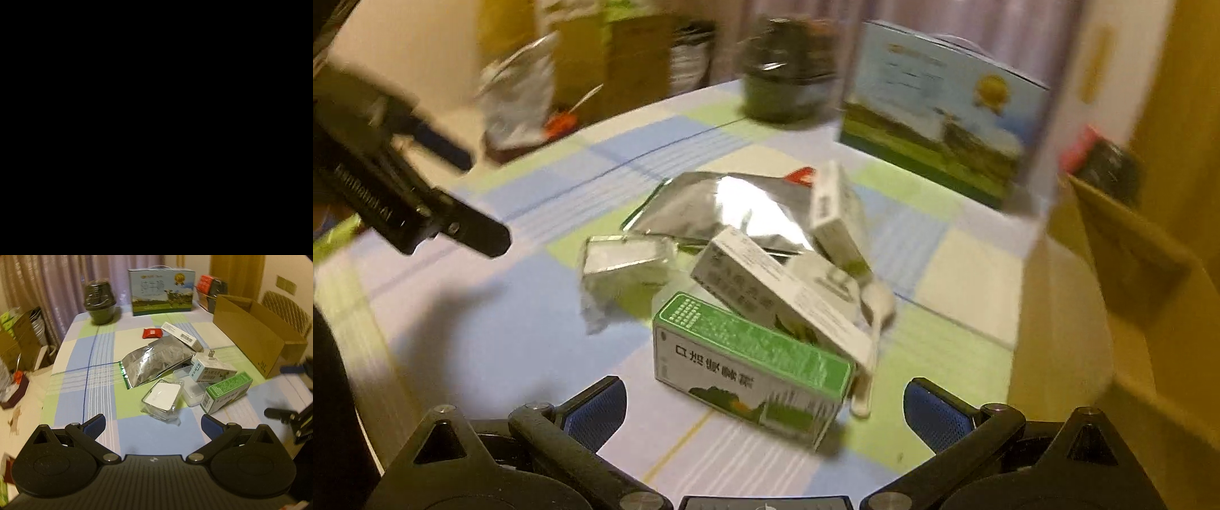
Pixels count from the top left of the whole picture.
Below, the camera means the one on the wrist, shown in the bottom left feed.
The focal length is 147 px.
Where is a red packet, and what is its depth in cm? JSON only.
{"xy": [151, 333], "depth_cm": 45.0}
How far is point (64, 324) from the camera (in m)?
1.292
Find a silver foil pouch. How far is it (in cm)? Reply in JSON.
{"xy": [152, 360], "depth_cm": 33.0}
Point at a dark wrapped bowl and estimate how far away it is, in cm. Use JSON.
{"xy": [99, 304], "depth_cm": 45.1}
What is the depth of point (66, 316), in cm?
125.0
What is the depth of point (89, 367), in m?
0.374
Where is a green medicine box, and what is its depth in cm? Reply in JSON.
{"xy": [226, 392], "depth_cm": 23.9}
